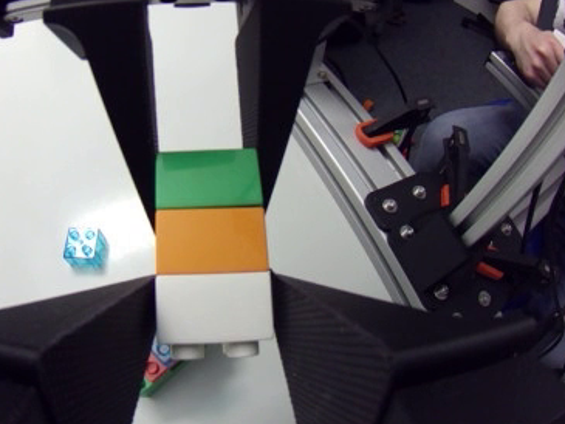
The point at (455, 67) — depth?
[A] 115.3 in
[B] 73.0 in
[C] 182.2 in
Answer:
B
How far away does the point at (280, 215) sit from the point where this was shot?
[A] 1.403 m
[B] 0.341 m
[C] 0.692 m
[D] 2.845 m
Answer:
B
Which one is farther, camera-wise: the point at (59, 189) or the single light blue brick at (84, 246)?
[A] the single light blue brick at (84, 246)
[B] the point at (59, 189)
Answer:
B
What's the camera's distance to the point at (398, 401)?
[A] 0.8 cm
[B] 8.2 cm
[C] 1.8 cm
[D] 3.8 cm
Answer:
D
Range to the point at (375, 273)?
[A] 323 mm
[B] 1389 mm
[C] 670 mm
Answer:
A
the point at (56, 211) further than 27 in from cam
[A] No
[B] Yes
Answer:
A
